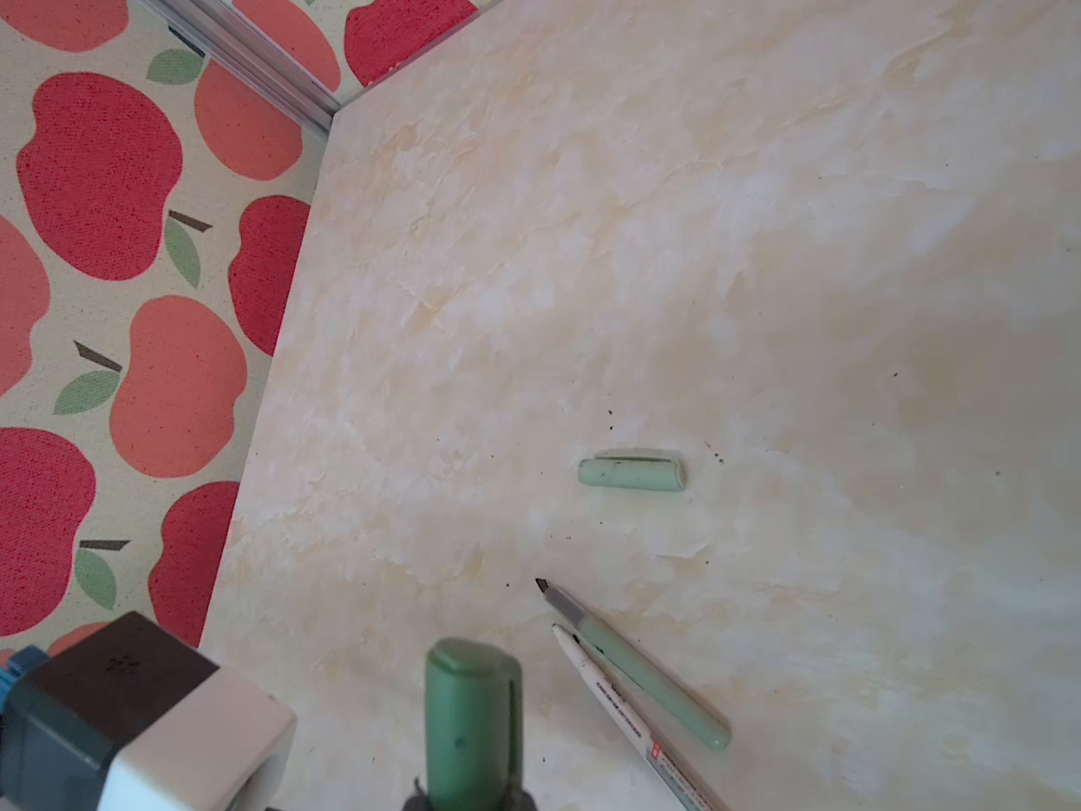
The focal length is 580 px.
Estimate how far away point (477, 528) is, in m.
0.38
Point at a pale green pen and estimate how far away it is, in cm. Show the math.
Location: (696, 717)
Endpoints: (536, 583), (727, 742)
Size in pixels = √((727 − 536)² + (742 − 583)²) = 249 px
Physical size ≈ 11.7 cm
Distance from the camera = focal length × physical size ÷ size in pixels = 580 × 11.7 ÷ 249 = 27.3 cm
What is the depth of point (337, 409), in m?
0.53
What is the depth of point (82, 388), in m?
0.58
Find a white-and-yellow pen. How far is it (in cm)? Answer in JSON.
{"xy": [632, 724], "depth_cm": 27.1}
